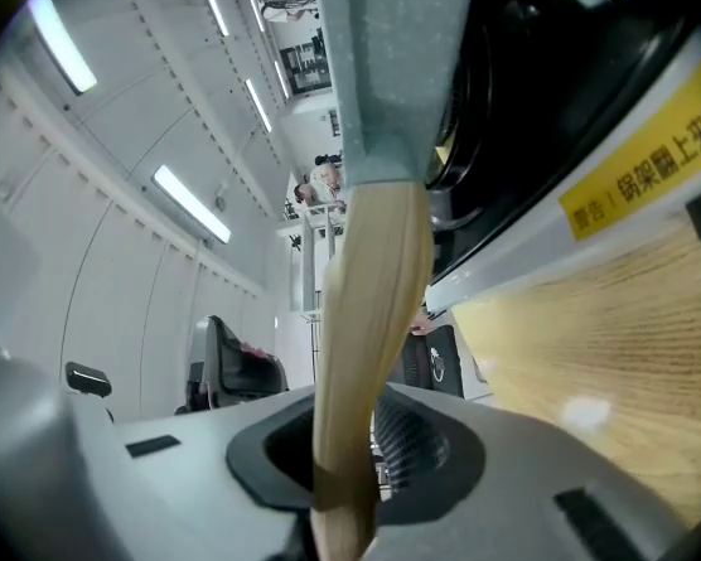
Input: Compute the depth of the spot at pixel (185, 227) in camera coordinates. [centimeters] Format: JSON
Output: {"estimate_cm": 188.5}
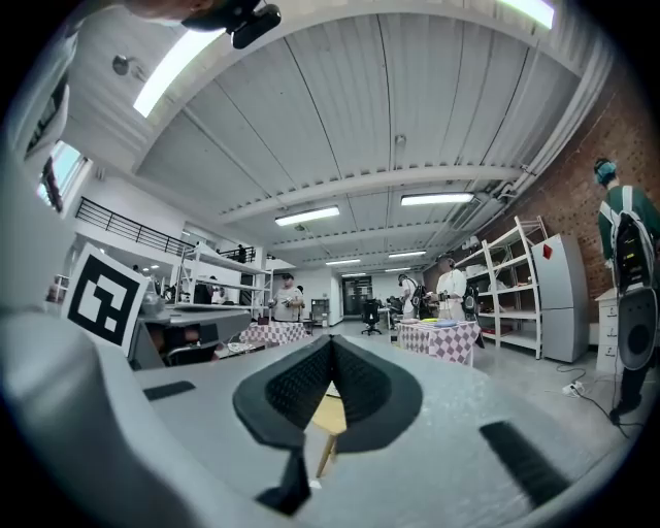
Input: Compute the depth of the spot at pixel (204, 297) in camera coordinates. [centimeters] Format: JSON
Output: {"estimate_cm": 278.3}
